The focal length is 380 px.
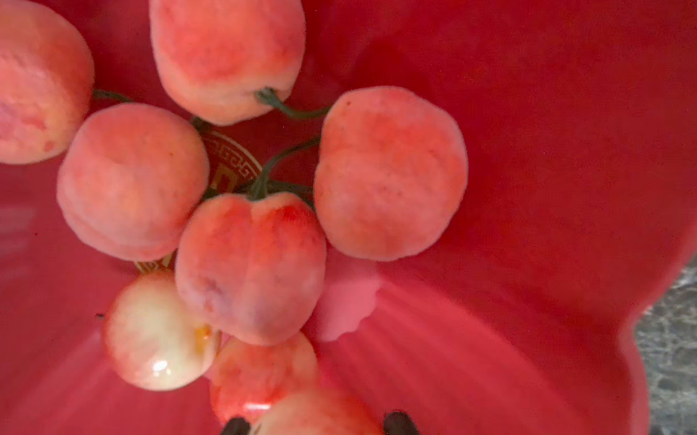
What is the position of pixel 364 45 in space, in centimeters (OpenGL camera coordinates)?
(0.4, 4.6, -11.0)

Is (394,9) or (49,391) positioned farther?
(49,391)

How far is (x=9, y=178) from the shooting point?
4.99 inches

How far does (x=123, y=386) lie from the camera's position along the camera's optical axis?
0.14m

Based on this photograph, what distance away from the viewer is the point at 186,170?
9.9 cm

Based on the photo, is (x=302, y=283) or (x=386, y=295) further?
(x=386, y=295)

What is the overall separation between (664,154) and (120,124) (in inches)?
4.67

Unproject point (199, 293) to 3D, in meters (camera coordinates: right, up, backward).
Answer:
(-0.039, -0.018, -0.096)

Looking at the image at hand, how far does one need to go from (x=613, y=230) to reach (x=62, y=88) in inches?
5.37

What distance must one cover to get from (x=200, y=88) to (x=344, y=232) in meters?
0.05

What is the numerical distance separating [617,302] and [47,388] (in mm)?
181

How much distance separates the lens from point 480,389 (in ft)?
0.36

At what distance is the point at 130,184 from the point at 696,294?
0.582 feet

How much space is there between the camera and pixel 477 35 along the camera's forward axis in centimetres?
9.2

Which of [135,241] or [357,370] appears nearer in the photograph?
[135,241]

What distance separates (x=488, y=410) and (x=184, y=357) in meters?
0.09

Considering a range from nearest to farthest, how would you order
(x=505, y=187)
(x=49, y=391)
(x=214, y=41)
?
(x=214, y=41) < (x=505, y=187) < (x=49, y=391)

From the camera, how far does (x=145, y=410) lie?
0.470ft

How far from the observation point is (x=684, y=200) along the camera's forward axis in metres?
0.08

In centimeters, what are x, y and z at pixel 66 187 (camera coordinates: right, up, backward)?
(-7.3, 0.7, -9.3)

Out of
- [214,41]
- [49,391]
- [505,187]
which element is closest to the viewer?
[214,41]

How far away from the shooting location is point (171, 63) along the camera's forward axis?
0.09 m

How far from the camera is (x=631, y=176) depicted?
3.22 inches
